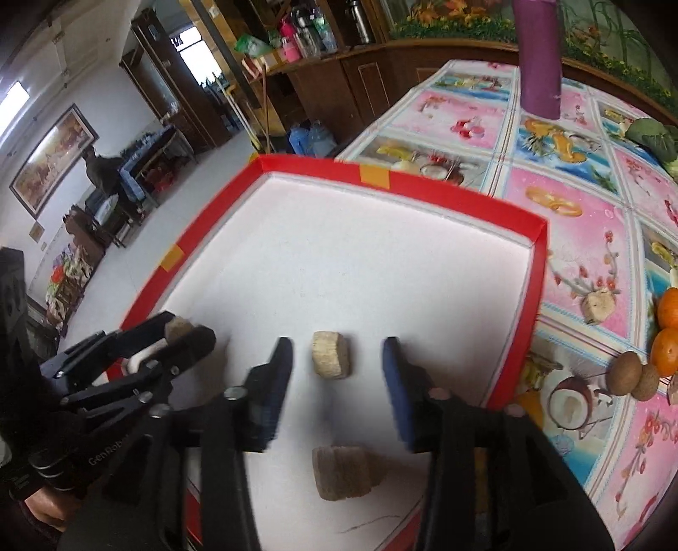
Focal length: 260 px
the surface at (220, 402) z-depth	0.071 metres
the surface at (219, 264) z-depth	0.211 metres
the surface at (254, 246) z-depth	0.208 metres
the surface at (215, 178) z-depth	2.386 metres
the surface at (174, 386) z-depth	0.160 metres
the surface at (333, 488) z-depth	0.084 metres
